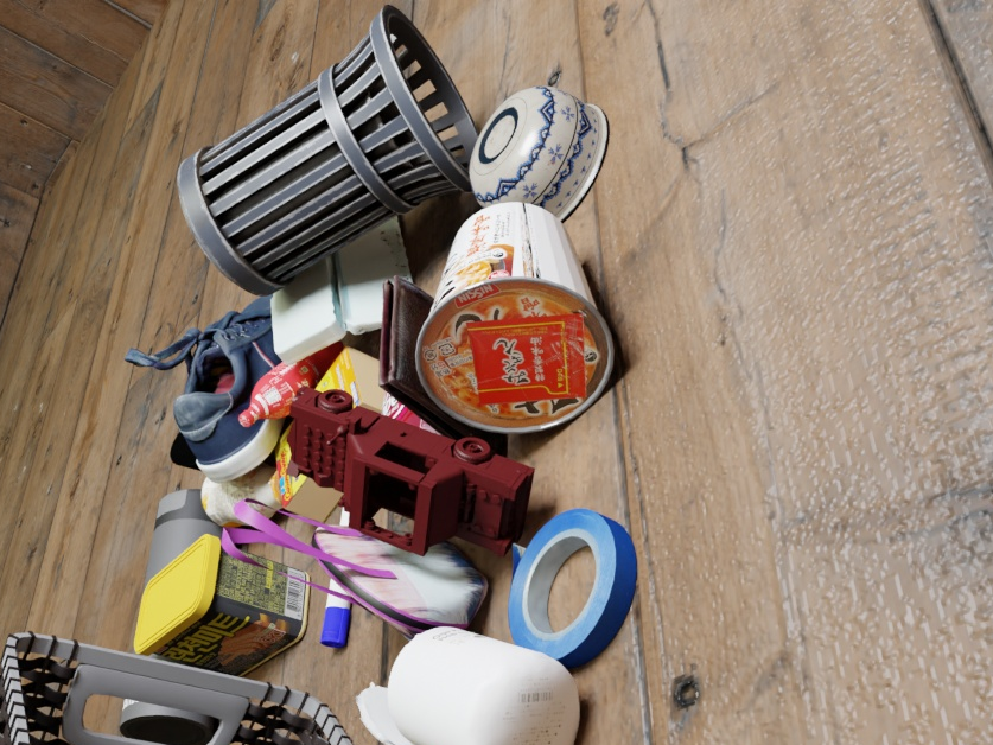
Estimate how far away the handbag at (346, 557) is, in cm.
71.7
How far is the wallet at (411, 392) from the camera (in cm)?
75.7
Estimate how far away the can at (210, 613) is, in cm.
94.2
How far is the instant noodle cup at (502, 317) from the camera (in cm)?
72.6
